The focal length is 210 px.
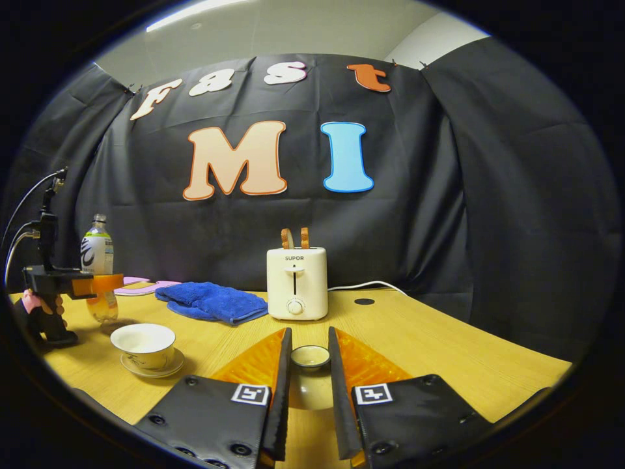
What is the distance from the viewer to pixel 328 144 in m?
0.676

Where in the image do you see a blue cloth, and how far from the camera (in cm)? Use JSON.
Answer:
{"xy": [211, 301], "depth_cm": 44.1}

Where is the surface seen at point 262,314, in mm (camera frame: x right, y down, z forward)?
(-122, 222, 469)

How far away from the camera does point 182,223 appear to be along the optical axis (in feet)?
2.296

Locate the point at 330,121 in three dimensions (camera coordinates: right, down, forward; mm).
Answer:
(68, -480, 676)

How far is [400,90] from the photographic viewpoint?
2.206 ft

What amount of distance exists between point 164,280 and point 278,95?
1.009m

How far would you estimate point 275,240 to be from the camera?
0.709 meters

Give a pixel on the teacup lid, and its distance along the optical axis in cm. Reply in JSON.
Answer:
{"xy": [310, 357], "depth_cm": 11.7}

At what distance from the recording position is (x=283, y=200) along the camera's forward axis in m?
0.689

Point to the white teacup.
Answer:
(145, 343)

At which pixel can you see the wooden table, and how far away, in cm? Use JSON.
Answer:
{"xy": [448, 352], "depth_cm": 23.1}

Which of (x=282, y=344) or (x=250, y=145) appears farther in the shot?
(x=250, y=145)

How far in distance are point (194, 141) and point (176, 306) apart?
68.2cm

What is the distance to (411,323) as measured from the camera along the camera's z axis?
378mm

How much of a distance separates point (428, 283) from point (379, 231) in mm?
293

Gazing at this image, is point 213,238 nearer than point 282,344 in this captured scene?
No

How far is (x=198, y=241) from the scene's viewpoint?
70.8 cm

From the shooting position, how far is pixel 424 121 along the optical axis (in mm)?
632

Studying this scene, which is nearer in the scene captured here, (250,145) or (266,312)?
(266,312)

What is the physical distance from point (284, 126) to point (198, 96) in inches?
21.17

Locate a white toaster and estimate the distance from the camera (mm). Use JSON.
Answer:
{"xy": [297, 283], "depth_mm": 422}
